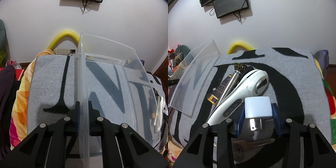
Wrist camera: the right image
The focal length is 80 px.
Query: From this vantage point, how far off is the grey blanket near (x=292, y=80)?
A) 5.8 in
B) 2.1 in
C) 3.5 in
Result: A
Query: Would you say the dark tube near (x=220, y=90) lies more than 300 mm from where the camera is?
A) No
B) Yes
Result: A
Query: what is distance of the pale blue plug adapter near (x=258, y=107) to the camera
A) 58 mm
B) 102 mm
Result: B
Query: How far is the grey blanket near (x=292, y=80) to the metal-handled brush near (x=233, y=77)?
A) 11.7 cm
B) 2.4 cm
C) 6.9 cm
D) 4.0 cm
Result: A
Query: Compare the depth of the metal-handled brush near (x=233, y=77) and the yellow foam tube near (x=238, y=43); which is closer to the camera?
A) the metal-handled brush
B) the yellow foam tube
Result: A
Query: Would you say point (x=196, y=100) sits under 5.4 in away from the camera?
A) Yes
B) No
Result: B
